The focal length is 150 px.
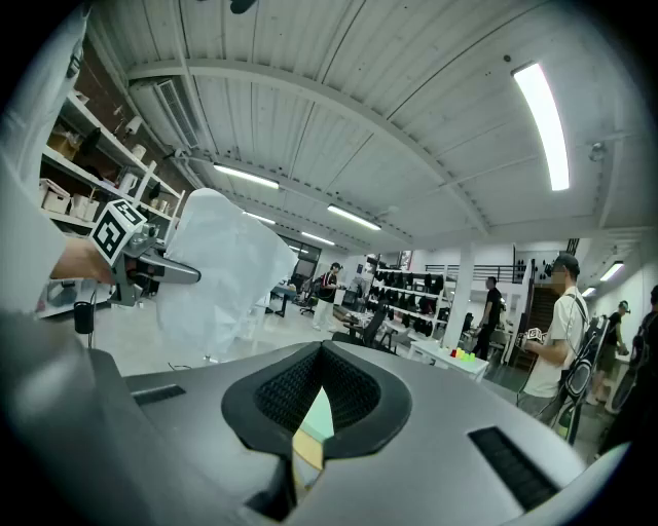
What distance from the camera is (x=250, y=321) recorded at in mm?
1561

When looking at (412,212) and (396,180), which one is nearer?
(396,180)

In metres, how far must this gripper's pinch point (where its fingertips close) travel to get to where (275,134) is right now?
2.592

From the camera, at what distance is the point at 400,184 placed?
2141mm

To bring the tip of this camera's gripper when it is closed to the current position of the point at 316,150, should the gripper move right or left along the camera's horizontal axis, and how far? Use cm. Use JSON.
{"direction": "left", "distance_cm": 13.6}

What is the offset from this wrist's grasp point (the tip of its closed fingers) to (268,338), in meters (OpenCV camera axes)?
(-0.945, 1.179, 2.264)

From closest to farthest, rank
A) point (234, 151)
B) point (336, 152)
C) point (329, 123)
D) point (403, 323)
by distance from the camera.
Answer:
1. point (329, 123)
2. point (336, 152)
3. point (234, 151)
4. point (403, 323)

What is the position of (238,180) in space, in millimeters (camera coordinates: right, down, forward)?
(-2176, -2091, 3279)

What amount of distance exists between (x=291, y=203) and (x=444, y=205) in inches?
139.23

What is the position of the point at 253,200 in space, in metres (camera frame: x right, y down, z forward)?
(-2.259, -1.990, 4.397)

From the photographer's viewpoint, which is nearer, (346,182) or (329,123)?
(329,123)

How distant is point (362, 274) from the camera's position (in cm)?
541.5

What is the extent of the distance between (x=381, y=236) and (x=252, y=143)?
13.009ft

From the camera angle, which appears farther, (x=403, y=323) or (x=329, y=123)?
(x=403, y=323)

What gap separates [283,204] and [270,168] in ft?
5.268

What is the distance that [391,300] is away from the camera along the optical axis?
340.9 centimetres

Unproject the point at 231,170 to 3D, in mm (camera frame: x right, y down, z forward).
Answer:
(-1589, -1600, 2157)

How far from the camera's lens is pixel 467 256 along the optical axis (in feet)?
7.972

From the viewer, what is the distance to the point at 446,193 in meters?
1.893

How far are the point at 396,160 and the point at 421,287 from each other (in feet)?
7.818

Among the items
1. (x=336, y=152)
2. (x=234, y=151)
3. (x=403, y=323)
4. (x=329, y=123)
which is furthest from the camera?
(x=403, y=323)

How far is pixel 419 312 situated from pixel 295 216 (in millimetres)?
4263

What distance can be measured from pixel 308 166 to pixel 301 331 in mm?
3167

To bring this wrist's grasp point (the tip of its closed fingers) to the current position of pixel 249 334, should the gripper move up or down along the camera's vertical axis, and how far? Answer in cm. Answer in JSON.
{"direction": "down", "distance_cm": 105.2}

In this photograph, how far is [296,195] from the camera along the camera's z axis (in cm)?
348.3

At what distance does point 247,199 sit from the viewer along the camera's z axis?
14.244 feet

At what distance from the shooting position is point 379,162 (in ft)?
6.074
